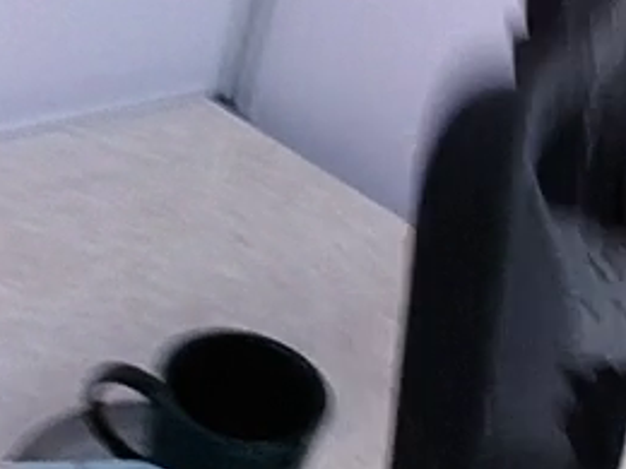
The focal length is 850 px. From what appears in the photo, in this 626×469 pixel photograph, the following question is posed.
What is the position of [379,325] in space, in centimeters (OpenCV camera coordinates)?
(5.2, 7.2, 66.8)

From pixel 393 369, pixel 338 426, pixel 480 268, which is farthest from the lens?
pixel 393 369

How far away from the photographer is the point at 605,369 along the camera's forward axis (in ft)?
0.383

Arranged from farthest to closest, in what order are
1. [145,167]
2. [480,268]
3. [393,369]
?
[145,167]
[393,369]
[480,268]

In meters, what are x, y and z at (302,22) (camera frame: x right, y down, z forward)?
(-0.013, -0.244, 0.960)

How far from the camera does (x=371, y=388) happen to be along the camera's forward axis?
23.56 inches

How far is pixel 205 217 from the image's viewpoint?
2.437 ft

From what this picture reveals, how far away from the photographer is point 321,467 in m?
0.517

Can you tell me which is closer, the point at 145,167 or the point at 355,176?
the point at 145,167

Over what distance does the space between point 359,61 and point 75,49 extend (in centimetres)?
30.8

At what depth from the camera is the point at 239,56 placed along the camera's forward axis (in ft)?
3.300

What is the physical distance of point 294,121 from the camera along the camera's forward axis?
1.002m

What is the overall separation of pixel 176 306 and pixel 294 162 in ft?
0.983

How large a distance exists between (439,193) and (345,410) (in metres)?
0.497

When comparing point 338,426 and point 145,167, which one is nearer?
point 338,426

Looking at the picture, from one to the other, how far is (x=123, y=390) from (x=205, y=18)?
552 millimetres

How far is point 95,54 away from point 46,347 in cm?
40.2

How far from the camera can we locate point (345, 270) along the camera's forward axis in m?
0.724

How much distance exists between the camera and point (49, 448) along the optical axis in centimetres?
43.7

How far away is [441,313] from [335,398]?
500 millimetres

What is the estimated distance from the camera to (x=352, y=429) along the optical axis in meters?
0.557

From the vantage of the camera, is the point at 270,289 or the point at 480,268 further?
the point at 270,289

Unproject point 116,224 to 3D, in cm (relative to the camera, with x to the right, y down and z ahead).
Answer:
(-16.3, -0.7, 69.7)
